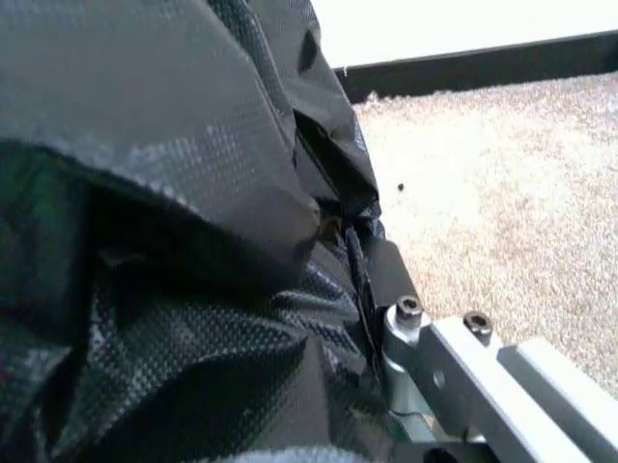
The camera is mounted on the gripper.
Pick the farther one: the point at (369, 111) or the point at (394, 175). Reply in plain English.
The point at (369, 111) is further away.
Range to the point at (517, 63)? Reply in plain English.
That's 0.526 m.
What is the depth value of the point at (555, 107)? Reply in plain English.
Looks like 0.493 m.
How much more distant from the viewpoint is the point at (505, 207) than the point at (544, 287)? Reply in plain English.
0.067 m behind.
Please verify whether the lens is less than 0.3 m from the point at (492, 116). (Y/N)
N.
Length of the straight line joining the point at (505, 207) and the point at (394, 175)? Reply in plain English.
~0.143 m
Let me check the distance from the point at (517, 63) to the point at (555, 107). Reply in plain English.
Close to 0.084 m.
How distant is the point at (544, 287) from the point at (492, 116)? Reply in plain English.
Around 0.260 m, point to point.
